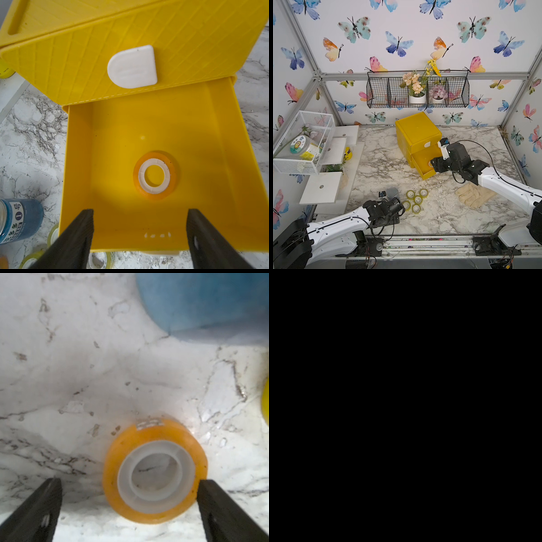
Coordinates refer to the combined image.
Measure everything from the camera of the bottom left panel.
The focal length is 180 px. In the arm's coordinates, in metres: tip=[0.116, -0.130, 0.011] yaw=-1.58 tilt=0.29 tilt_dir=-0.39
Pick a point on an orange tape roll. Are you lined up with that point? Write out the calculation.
Orange tape roll: pixel (154, 471)
Going straight down, the gripper lands at: (129, 488)
Error right in the image ≈ 0.015 m
Error up in the image ≈ 0.005 m
Image right, in the arm's axes = (cos(yaw), sin(yaw)) = (cos(-1.58), sin(-1.58)) = (-0.009, -1.000)
Image up, in the arm's axes = (-sin(yaw), cos(yaw)) = (1.000, -0.009)
Move = error right × image right + error up × image up = 0.015 × (-0.009, -1.000) + 0.005 × (1.000, -0.009) = (0.005, -0.015) m
Target = tip + move = (0.116, -0.130) + (0.005, -0.015) = (0.121, -0.145) m
Distance to move = √(0.005² + (-0.015)²) = 0.016 m
Lined up (within 0.02 m)? 0.016 < 0.02, so yes
